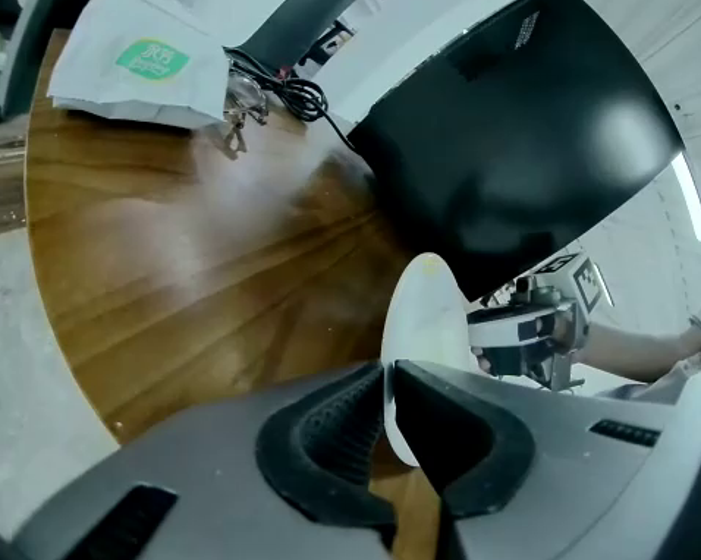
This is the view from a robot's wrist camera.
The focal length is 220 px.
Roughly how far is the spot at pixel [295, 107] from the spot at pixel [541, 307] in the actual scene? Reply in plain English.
They're about 0.433 meters apart.
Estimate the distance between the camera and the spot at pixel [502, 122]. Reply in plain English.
Depth: 0.219 meters.
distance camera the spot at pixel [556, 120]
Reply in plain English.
It's roughly 0.180 meters from the lens.
